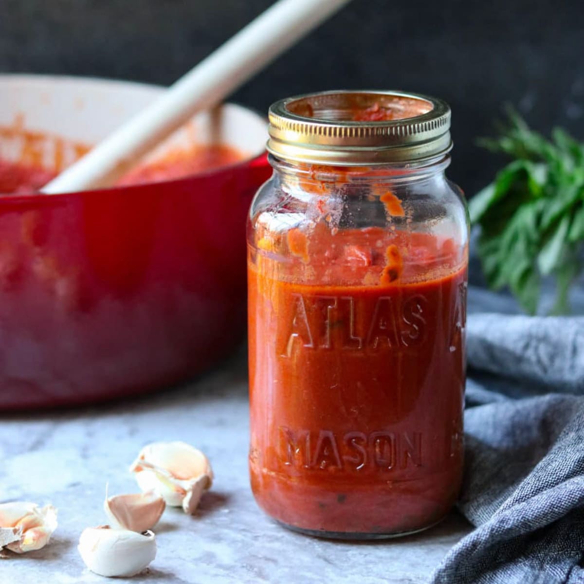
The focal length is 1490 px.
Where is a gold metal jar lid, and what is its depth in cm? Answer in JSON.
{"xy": [356, 136], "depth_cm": 56.0}
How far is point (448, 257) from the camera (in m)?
0.591
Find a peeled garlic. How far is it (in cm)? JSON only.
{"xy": [173, 473], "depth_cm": 63.8}
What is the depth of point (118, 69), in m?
0.885
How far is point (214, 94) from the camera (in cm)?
74.8
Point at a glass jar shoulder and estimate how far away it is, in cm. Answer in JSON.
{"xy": [358, 230], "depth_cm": 58.0}
